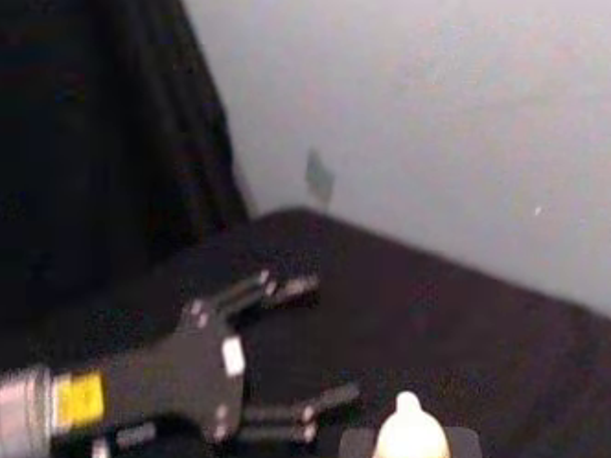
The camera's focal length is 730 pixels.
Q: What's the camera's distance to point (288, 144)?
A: 86.1 centimetres
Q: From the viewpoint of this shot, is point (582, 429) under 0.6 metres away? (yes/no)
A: yes
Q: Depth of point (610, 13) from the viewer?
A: 41.8 centimetres
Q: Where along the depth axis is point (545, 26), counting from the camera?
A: 46.4 centimetres
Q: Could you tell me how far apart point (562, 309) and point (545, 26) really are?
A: 21.8 centimetres
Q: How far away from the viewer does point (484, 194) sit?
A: 59.5 centimetres
